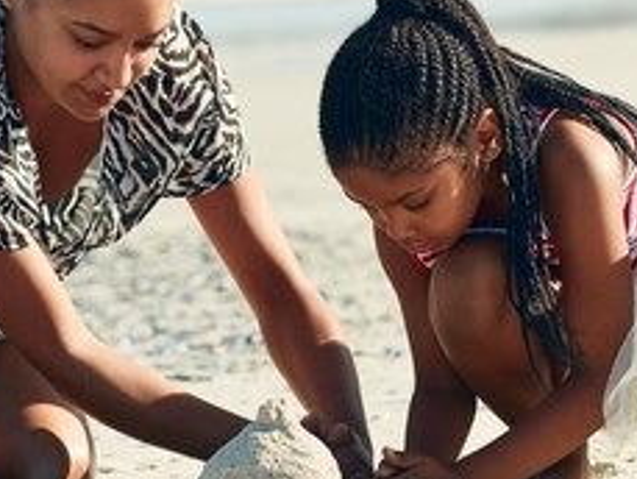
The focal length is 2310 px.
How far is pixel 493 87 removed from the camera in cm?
382

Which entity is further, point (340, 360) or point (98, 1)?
point (340, 360)

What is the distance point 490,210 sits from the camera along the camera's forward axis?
4015 millimetres

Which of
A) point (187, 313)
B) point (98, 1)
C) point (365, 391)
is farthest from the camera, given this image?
point (187, 313)

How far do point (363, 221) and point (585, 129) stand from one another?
4.39 metres

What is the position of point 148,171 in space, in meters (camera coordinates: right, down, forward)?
(-0.31, -0.12, 4.18)

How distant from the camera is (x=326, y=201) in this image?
29.1ft

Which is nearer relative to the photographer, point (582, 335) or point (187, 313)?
point (582, 335)

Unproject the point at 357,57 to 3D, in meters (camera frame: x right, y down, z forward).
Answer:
(0.06, -0.29, 3.72)

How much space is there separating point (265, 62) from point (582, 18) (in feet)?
14.9

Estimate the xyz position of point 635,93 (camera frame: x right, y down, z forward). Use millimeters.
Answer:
(1720, -794, 12627)

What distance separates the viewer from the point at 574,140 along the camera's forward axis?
12.7 ft

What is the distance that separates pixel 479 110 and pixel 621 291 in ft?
1.34

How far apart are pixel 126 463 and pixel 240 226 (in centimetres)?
81

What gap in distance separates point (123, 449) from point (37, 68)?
1.45 meters

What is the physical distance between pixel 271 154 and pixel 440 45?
21.7ft

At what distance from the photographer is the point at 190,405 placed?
3.89m

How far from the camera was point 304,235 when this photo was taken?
8039mm

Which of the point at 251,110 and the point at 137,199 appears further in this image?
the point at 251,110

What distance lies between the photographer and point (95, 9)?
11.8 ft

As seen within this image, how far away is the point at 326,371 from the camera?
4210 millimetres

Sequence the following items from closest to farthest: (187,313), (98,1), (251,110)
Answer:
(98,1) → (187,313) → (251,110)

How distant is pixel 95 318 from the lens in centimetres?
668
